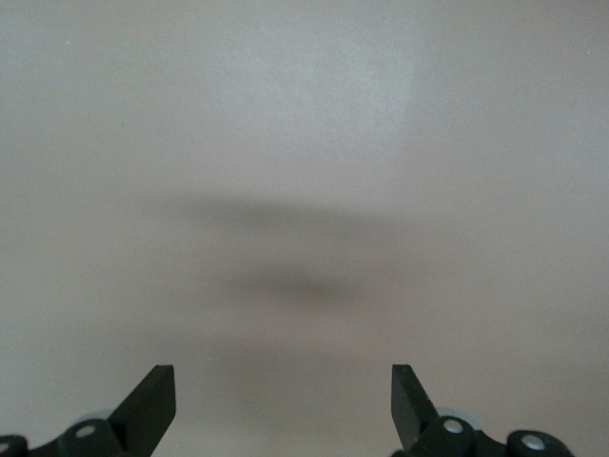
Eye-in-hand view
Q: Say which is more distant from the camera: point (x=86, y=326) or point (x=64, y=55).
A: It's point (x=86, y=326).
Q: Say which is more distant from the camera: point (x=324, y=208) or point (x=384, y=431).
A: It's point (x=384, y=431).
Q: Could you estimate how far point (x=576, y=107) is from the camera?
A: 41cm from the camera.
Q: Point (x=121, y=158) is less than 19cm from camera, true?
A: no
Q: Can you measure point (x=86, y=326) to point (x=64, y=55)?
A: It comes to 33cm.
